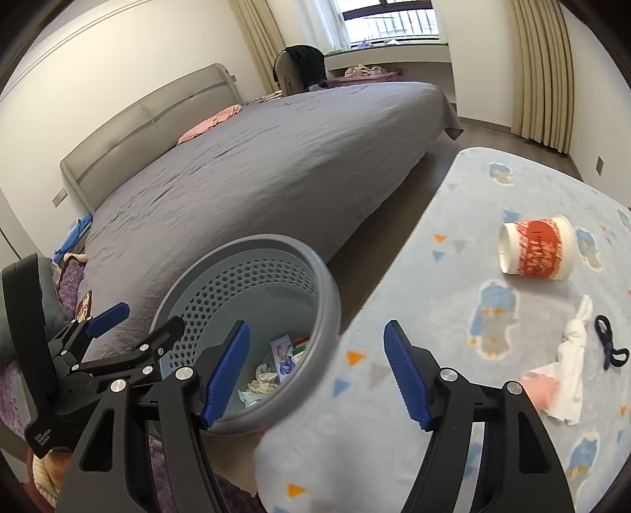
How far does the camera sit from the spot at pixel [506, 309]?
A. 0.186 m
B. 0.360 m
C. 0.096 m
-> A
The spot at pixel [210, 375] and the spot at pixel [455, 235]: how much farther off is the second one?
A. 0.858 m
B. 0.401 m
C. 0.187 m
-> C
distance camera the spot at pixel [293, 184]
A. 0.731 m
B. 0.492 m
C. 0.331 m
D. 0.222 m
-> B
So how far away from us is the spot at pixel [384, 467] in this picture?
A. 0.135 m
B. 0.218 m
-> A
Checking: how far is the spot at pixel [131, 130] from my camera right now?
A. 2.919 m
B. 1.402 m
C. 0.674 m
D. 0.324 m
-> B
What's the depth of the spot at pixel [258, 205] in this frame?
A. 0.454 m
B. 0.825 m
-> A
